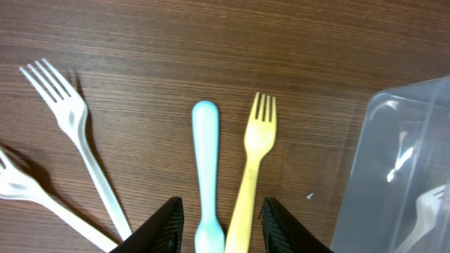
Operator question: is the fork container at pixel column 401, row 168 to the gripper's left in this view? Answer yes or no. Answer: no
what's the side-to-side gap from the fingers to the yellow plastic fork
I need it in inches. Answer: right by 1.2 inches
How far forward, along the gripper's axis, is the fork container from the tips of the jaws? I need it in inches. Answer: 4.1 inches
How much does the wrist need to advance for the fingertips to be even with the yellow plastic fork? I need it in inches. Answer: 4.1 inches
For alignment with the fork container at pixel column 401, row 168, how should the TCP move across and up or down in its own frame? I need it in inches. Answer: right by 6.5 inches and down by 2.2 inches
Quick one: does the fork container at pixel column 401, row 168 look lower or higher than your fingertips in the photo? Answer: higher
